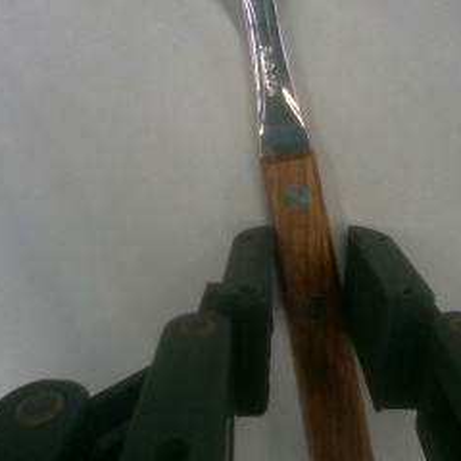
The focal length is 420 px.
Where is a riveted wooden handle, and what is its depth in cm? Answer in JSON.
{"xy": [333, 412], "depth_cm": 8.6}
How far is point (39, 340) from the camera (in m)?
0.112
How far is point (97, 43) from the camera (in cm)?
10.7
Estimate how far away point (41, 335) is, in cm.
11.1
